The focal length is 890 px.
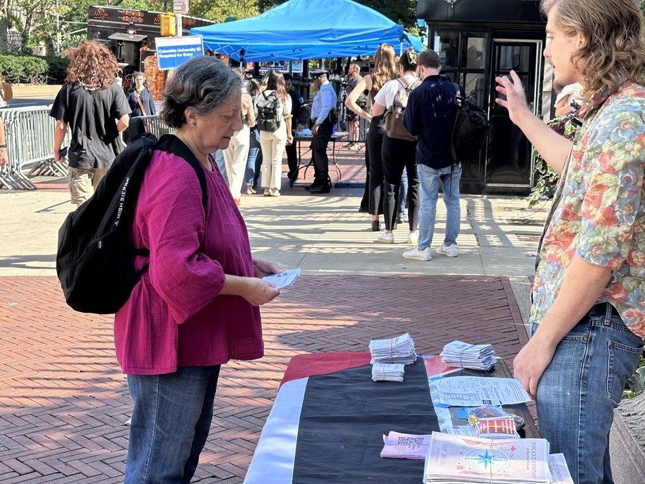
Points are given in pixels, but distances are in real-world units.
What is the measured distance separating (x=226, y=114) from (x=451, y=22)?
10691 millimetres

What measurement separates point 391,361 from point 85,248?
123 centimetres

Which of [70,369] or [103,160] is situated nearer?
[70,369]

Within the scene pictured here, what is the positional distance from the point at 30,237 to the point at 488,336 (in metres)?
6.16

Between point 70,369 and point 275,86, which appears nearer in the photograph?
point 70,369

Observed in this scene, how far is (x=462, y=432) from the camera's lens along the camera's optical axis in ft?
8.63

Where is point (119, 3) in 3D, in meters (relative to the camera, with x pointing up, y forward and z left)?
(14.52, 54.65, 12.36)

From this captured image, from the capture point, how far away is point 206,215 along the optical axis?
2840mm

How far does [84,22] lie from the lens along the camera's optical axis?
229 ft

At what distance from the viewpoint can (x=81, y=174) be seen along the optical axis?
8402 mm

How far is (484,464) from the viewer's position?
89.0 inches

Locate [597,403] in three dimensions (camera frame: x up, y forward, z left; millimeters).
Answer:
(-424, 2302, -722)

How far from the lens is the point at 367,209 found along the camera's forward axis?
11.8 meters

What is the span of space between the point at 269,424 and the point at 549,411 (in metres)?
0.88

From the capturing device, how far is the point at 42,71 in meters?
51.1

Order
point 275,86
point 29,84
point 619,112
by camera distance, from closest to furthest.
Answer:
point 619,112 → point 275,86 → point 29,84

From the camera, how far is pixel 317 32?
51.5 feet

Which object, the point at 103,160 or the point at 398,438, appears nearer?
the point at 398,438

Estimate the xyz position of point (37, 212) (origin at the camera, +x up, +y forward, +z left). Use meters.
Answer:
(0.39, 12.12, 3.84)

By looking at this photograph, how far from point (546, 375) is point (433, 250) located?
716 centimetres

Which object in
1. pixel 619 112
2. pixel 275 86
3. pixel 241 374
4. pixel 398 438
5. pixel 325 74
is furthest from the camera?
pixel 325 74

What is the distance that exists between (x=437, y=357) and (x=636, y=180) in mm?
1609

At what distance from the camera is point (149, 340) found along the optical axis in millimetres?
2799
